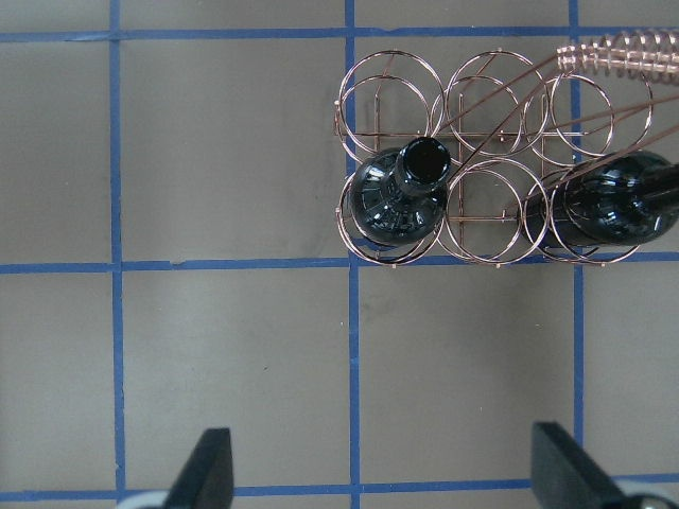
Tell me how the hand must move, in its own frame, to be at the coiled handle. Answer in m.

right by 0.108, then up by 0.134, then forward by 0.042

How far apart are the jaw tips and the bottle near (414, 212)? Answer in m. Just the number.

0.200

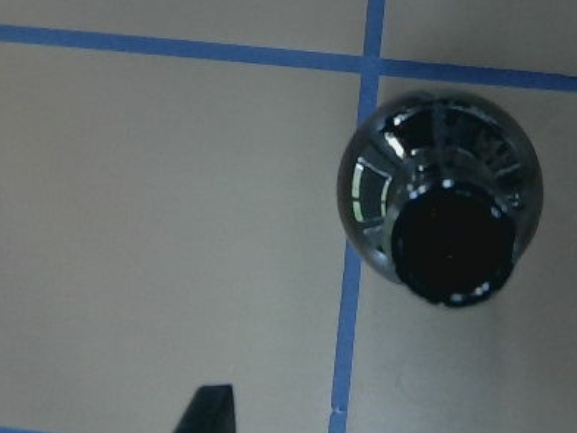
Tell me how the hand must move, in its own frame, to be at the bottle. Answer in m.

right by 0.004, then up by 0.048, then back by 0.018

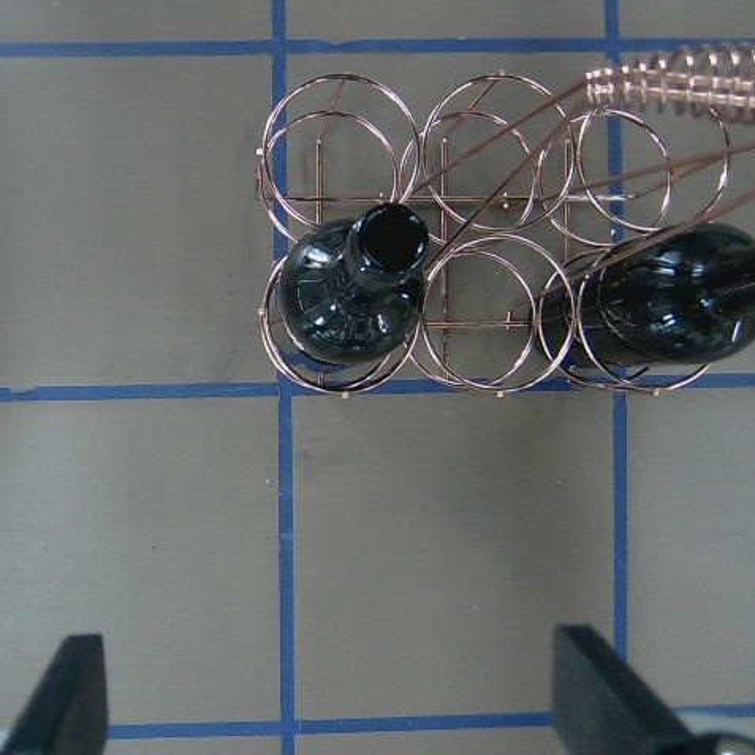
Tell me how the hand must move, in its own frame, to be at the bottle near (358, 263). Answer in m.

right by 0.020, then up by 0.089, then forward by 0.113

